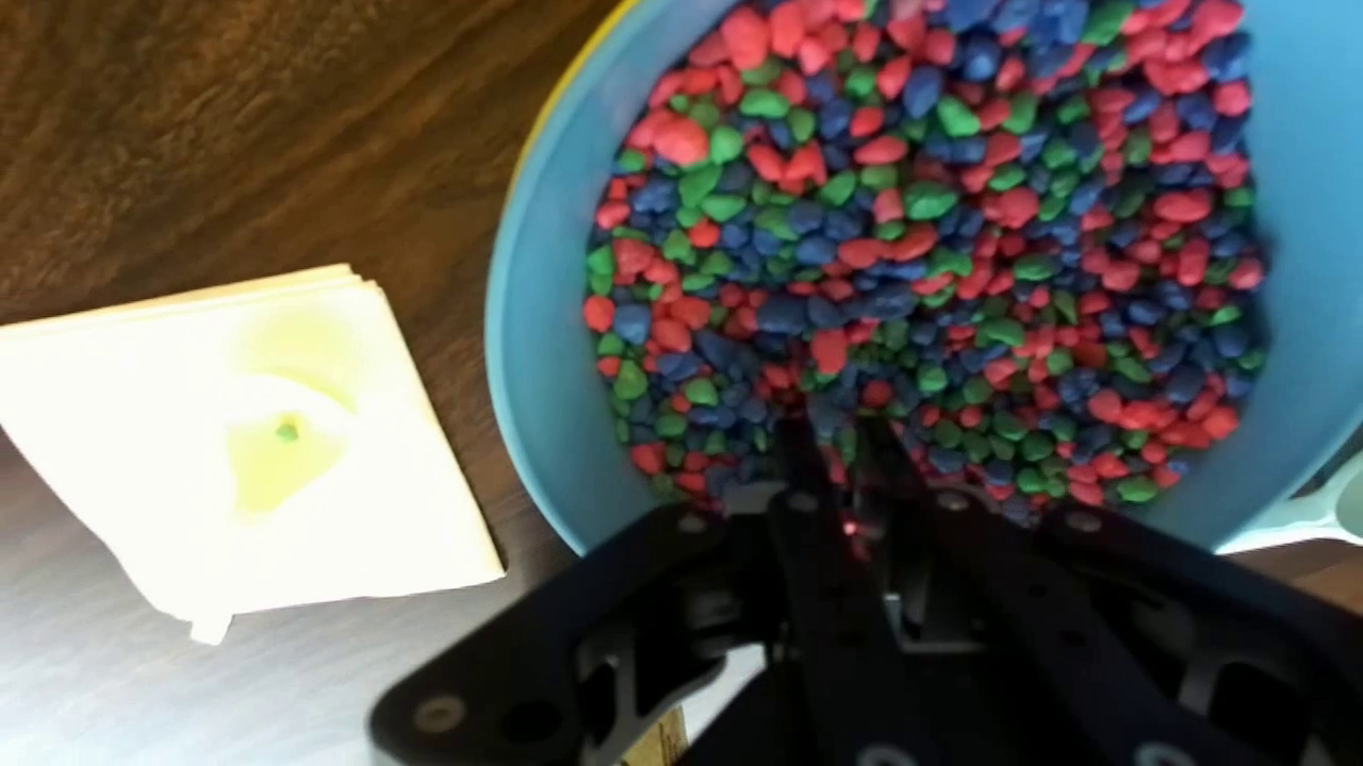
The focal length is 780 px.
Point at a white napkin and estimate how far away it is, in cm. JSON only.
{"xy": [219, 416], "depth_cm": 23.5}
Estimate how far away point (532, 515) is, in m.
0.267
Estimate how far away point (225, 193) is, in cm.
19.6
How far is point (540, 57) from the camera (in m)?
0.181
